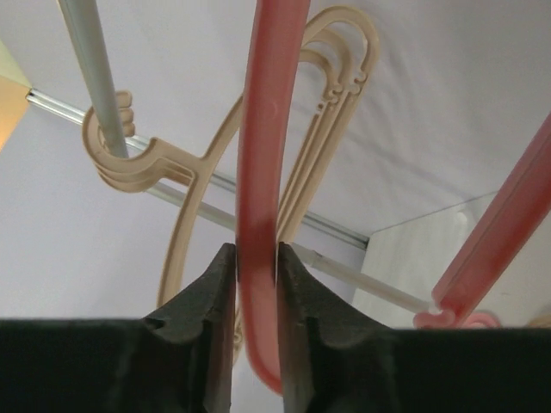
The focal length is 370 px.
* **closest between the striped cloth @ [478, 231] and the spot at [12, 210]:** Not in frame.
